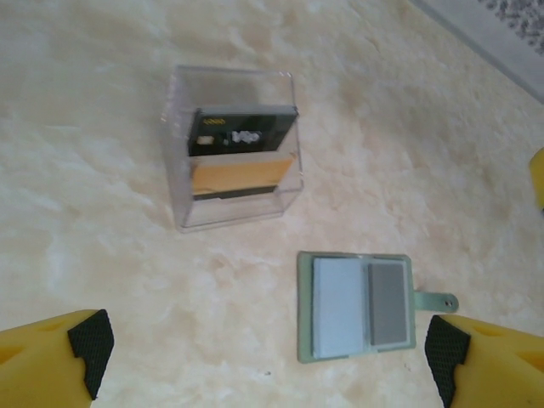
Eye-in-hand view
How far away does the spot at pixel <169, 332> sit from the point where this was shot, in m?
Approximately 0.268 metres.
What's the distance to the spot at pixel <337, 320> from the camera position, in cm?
The spot at pixel <337, 320> sits about 33.6 centimetres away.
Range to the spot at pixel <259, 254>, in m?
0.316 metres or so.
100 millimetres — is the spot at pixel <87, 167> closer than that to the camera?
No.
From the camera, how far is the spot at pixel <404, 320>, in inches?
That's 14.9 inches.
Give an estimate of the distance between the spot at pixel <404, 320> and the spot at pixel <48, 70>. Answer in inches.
~16.6 inches
